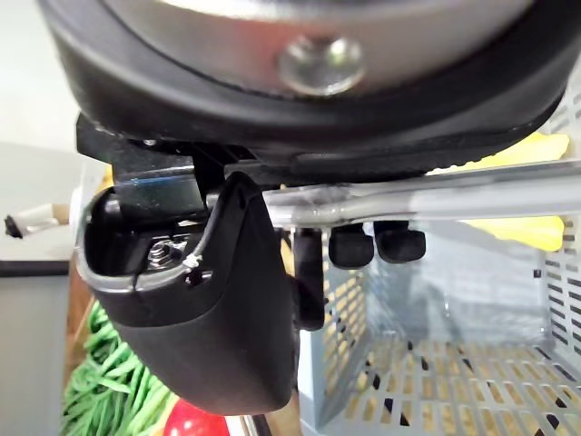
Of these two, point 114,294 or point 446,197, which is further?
point 446,197

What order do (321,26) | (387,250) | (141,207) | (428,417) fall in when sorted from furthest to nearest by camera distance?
(428,417)
(387,250)
(141,207)
(321,26)

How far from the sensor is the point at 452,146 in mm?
61

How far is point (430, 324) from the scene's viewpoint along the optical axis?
32.3 cm

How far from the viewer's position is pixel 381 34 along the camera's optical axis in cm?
3.9

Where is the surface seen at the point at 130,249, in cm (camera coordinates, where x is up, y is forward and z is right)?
(-0.6, 6.4, -3.9)

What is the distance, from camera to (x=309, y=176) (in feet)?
0.281

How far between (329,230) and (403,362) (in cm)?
23.5

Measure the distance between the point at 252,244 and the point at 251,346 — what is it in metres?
0.025

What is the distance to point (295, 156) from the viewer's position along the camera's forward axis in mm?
64

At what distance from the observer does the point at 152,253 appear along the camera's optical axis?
0.192ft

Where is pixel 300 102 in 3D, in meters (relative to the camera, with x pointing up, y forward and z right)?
(0.021, 0.047, 0.001)

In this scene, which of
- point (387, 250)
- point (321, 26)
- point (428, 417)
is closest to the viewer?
point (321, 26)

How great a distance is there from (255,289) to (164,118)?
0.136 ft

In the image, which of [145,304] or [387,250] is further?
[387,250]

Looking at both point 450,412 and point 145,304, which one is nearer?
point 145,304

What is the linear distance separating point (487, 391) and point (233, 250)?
11.28 inches

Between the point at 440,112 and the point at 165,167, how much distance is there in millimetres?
56

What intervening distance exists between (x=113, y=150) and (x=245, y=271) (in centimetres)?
4.1

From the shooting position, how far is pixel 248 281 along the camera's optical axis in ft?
0.208

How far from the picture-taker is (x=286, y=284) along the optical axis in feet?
0.280

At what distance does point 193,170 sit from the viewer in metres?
0.060

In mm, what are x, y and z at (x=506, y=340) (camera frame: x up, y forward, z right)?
(-128, 295, 227)
